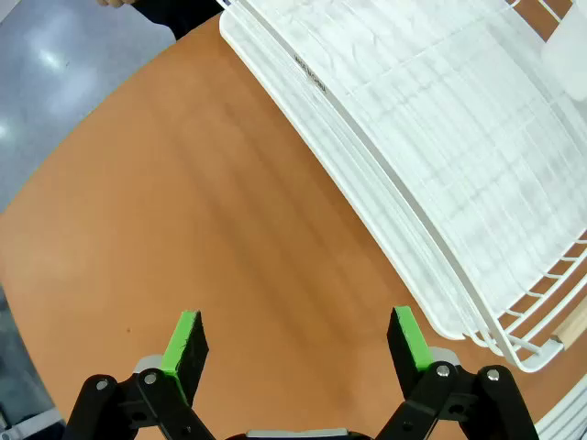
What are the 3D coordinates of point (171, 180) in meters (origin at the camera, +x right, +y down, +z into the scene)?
(-0.122, -0.045, 0.320)

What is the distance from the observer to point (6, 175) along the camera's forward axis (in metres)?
1.25

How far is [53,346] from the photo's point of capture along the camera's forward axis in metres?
0.32

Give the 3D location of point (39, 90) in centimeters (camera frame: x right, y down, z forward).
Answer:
(-136.2, -72.6, 130.9)

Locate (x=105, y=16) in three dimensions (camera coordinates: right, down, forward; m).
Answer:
(-0.992, -1.099, 1.307)

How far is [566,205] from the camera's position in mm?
266

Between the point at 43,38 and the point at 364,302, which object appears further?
the point at 43,38

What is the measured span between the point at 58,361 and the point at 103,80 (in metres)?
1.39

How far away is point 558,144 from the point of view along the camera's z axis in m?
0.27

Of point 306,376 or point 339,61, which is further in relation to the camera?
point 339,61

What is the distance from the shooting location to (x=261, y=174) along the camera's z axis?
30.9 centimetres

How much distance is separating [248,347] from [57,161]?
32.8 cm

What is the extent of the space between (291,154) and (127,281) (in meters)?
0.21

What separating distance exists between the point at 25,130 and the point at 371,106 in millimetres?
1807

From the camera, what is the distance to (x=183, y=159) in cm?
32.0

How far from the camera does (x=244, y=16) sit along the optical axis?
1.031 feet

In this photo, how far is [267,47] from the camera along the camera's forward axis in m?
0.31

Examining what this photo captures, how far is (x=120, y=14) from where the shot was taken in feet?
4.23

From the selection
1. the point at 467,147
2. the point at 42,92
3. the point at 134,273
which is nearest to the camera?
the point at 467,147

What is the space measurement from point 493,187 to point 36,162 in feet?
5.71

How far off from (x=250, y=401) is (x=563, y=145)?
426mm

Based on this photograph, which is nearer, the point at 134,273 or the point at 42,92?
the point at 134,273

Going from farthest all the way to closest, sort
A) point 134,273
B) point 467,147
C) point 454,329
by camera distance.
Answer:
point 134,273, point 467,147, point 454,329
